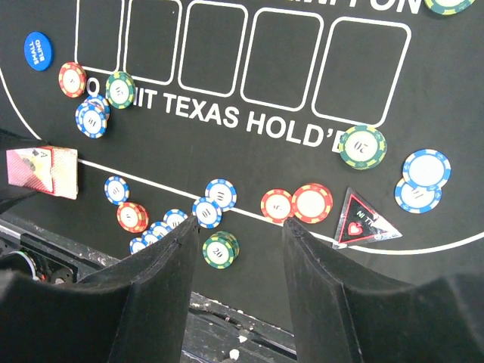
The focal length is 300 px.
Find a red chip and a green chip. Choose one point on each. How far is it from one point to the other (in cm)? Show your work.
Red chip: at (72, 79), depth ≈ 37.5 cm
Green chip: at (120, 89), depth ≈ 35.9 cm
Gap across the image ≈ 7.1 cm
Depth gap = 37.5 − 35.9 = 1.6 cm
Distance = √(gap across the image² + depth gap²) = √(7.1² + 1.6²) = 7.3 cm
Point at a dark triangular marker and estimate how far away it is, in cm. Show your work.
Pixel: (365, 224)
Edges: (340, 217), (400, 233)
Size in pixels = √((400 − 340)² + (233 − 217)²) = 62 px
Actual size ≈ 6.0 cm
Distance = focal length × actual size / size in pixels = 300 × 6.0 / 62 = 29.0 cm
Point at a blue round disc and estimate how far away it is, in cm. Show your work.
Pixel: (36, 50)
Edges: (33, 31), (43, 70)
Size in pixels = √((43 − 33)² + (70 − 31)²) = 40 px
Actual size ≈ 5.1 cm
Distance = focal length × actual size / size in pixels = 300 × 5.1 / 40 = 38.2 cm
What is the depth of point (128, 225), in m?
0.398
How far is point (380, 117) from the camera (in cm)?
28.4
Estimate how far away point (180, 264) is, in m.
0.107
